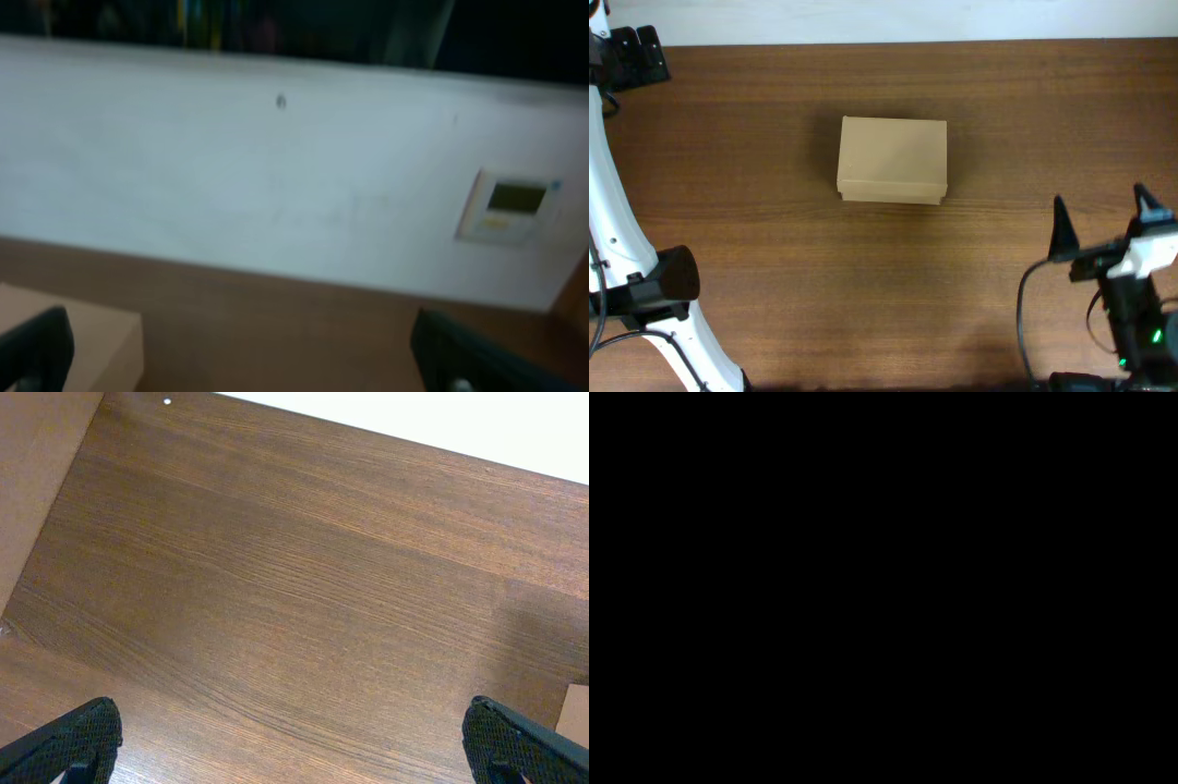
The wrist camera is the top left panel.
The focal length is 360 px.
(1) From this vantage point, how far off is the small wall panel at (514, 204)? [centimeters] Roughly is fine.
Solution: 58 centimeters.
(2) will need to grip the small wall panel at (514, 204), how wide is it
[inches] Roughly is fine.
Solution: 6 inches.
